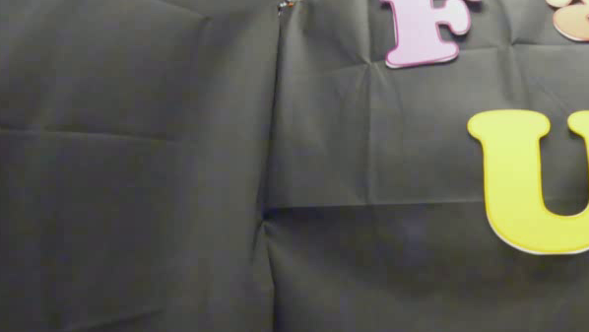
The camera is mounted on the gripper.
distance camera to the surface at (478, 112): 60.2 cm
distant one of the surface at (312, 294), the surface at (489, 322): the surface at (312, 294)
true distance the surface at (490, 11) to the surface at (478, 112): 37.2 cm
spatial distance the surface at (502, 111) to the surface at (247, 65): 71.2 cm
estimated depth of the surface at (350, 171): 76.1 cm
